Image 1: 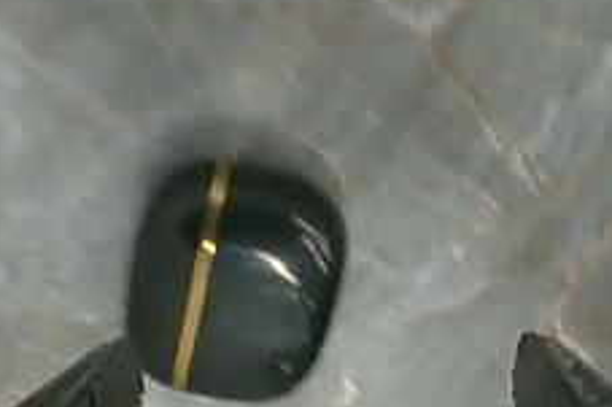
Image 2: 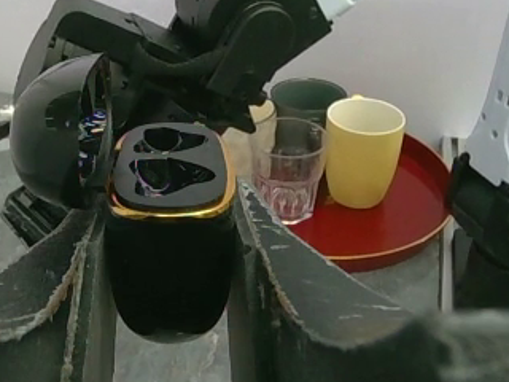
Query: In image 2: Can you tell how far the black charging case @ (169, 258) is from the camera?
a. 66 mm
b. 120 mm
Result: b
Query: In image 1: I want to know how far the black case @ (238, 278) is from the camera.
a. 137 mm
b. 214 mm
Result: b
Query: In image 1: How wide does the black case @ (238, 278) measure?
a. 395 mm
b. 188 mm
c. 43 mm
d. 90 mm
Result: c
